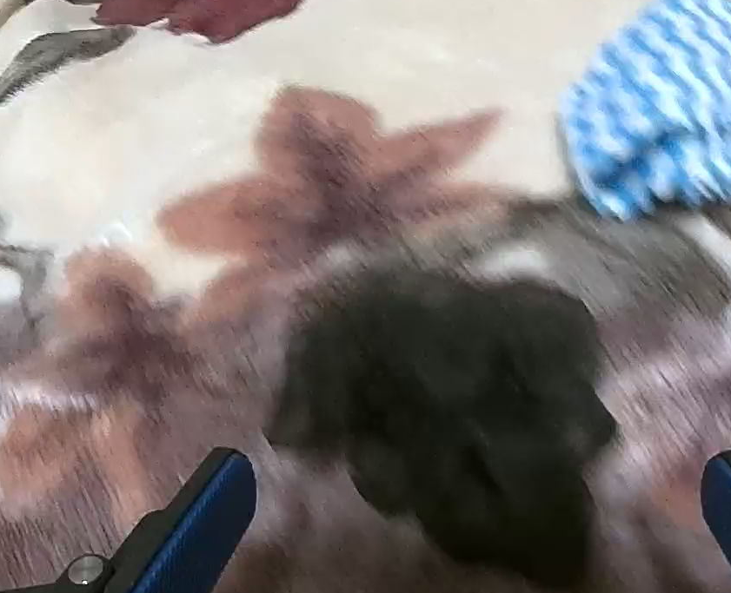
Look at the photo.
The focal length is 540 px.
The point at [688, 16] appears at a camera distance of 17.0 cm.
The point at [37, 137] is at a depth of 31.1 cm.
Of the point at [423, 226] and the point at [219, 214], the one nearer the lens is the point at [423, 226].
